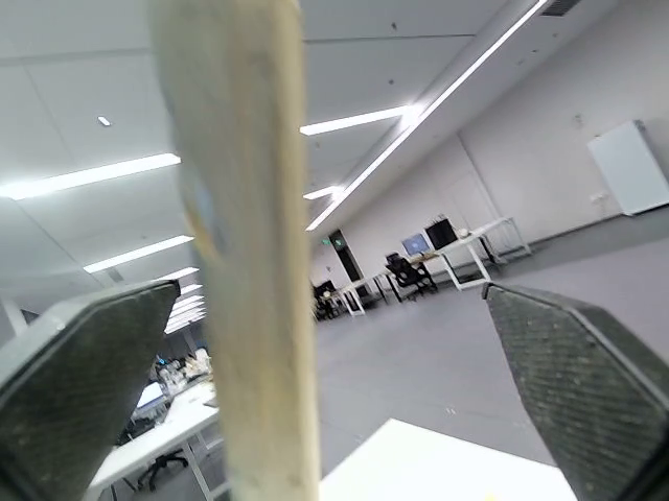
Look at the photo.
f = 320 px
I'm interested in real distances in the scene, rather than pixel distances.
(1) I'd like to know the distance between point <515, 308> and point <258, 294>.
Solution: They're about 6.4 cm apart.
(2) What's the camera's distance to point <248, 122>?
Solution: I'd say 7.0 cm.
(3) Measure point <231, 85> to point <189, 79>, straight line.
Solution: Approximately 1.1 cm.
